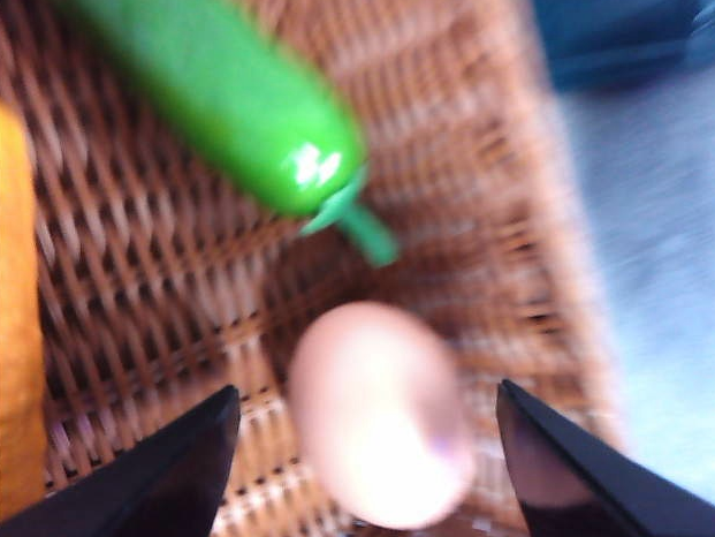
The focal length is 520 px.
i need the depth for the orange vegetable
8.7 centimetres
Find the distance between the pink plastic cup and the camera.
not visible
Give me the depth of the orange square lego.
orange square lego not found
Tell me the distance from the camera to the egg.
11.7 centimetres
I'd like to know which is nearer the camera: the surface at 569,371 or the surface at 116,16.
the surface at 116,16
